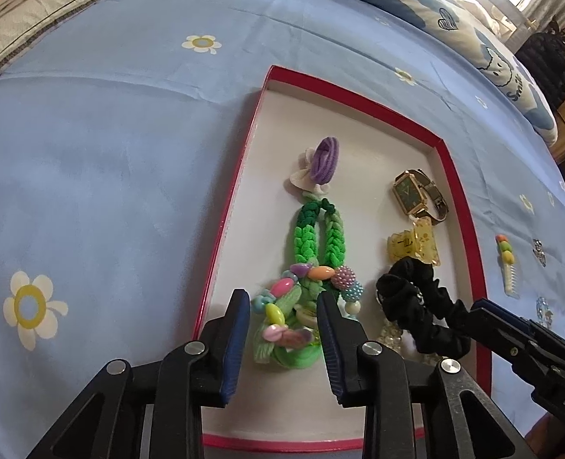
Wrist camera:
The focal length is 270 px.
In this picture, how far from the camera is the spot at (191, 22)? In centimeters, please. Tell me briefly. Along the camera's viewing axis, the spot at (191, 22) is 26.5 cm out.
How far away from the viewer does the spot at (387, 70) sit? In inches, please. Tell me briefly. The spot at (387, 70) has a depth from the camera of 13.7 in.
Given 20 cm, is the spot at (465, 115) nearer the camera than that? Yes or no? no
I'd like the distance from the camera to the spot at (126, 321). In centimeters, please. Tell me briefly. The estimated depth of the spot at (126, 321) from the camera is 11.8 cm.
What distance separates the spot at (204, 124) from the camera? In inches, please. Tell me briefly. The spot at (204, 124) is at a depth of 7.7 in.
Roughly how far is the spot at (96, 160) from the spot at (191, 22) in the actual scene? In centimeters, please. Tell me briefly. distance from the spot at (96, 160) to the spot at (191, 22) is roughly 25.5 cm
